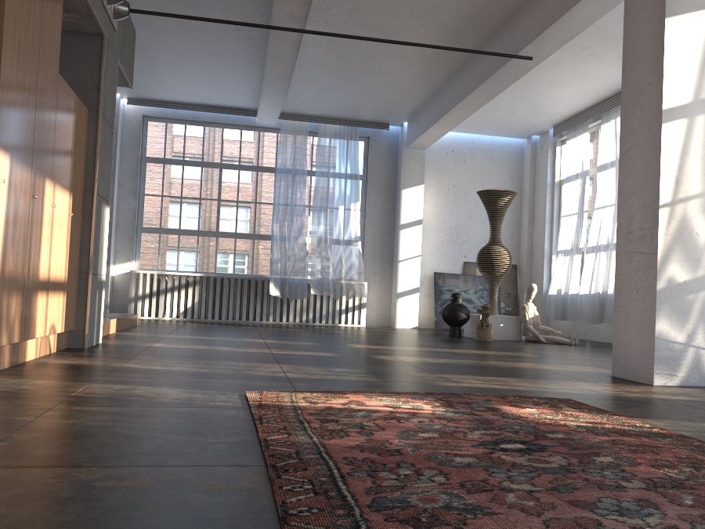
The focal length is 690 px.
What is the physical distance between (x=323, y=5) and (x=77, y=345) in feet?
15.8

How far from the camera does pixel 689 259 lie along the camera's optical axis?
4.99m

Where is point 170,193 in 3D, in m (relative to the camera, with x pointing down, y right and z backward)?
(-1.32, -3.38, -13.08)

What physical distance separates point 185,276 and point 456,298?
16.7 feet

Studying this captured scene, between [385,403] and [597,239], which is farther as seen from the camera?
[597,239]

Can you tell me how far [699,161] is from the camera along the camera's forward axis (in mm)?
5039

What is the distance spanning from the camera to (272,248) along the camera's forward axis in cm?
1303

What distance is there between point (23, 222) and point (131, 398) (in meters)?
1.71

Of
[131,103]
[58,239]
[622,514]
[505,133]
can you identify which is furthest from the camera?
[505,133]

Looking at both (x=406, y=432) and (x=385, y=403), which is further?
(x=385, y=403)

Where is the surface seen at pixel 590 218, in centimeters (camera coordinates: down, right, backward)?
(-82, 420, -1209)

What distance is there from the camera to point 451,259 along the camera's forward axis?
45.8 feet

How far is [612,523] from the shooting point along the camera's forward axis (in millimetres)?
1654

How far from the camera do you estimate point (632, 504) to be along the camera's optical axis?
5.97ft

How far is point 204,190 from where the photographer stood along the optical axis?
1318 centimetres

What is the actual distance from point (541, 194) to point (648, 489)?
12.1m

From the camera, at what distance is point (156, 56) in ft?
34.2

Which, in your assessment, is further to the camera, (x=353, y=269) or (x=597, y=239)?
(x=353, y=269)

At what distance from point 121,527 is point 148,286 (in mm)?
11529

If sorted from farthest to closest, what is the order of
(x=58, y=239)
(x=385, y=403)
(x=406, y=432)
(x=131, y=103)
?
(x=131, y=103) → (x=58, y=239) → (x=385, y=403) → (x=406, y=432)

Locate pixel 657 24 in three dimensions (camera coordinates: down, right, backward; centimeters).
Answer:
(-180, 229, -513)

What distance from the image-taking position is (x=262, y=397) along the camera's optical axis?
345cm

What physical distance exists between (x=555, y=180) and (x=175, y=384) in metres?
10.8
